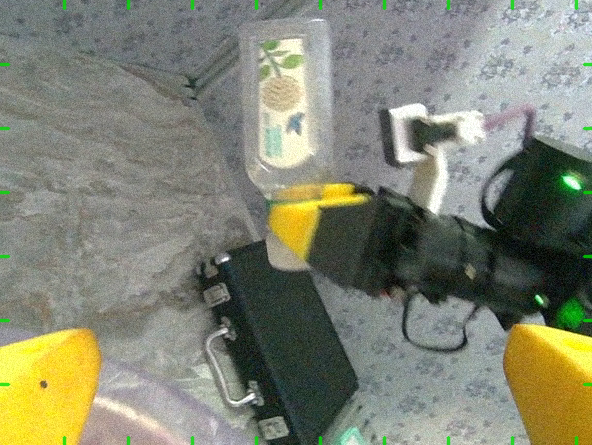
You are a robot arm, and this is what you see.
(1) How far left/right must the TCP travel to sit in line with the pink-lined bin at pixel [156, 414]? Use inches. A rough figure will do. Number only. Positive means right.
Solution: -2
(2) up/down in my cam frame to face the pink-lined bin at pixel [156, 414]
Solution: down
